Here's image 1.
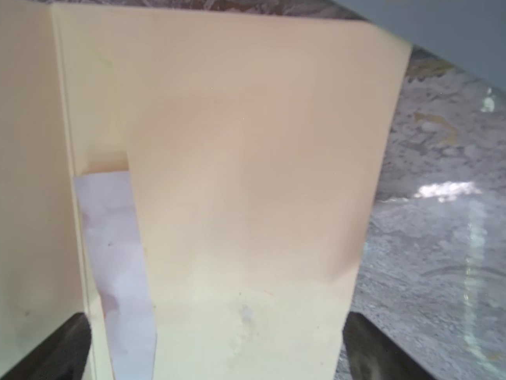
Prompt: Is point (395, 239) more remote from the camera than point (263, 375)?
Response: no

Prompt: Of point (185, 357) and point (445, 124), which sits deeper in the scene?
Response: point (185, 357)

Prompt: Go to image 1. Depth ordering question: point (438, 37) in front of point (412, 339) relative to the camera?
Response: yes

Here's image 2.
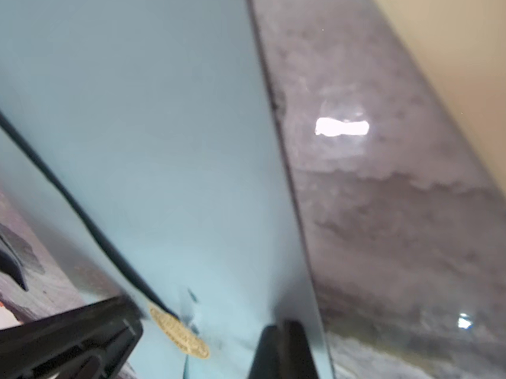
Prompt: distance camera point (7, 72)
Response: 3.6 inches

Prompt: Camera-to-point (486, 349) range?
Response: 2.8 inches

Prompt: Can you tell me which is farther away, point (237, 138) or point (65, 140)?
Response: point (65, 140)

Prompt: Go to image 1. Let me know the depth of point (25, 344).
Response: 3.3 inches

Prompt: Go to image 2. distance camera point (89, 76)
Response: 3.0 inches

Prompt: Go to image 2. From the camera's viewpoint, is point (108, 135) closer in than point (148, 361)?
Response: yes

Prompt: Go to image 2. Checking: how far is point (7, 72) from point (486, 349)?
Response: 4.4 inches

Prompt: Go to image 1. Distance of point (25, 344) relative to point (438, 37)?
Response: 6.5 inches

